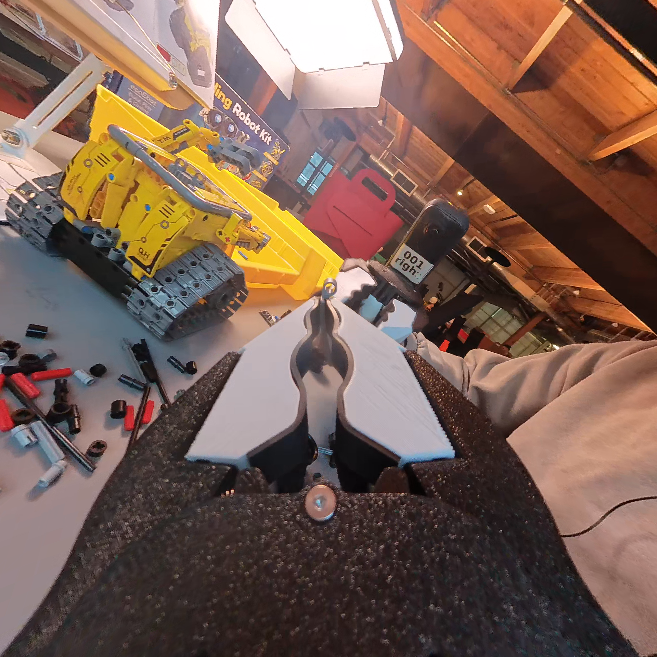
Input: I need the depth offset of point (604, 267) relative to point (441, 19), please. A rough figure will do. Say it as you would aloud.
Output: forty-nine centimetres
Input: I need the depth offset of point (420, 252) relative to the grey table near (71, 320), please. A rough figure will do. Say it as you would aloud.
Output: nine centimetres
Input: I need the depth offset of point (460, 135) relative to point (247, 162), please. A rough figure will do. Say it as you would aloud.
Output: three hundred thirty-seven centimetres
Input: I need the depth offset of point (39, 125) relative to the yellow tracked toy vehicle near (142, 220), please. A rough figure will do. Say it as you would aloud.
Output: seven centimetres
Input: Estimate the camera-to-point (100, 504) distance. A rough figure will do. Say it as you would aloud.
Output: six centimetres
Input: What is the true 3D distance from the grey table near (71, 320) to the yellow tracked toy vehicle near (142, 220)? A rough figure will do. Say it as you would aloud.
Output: nine centimetres
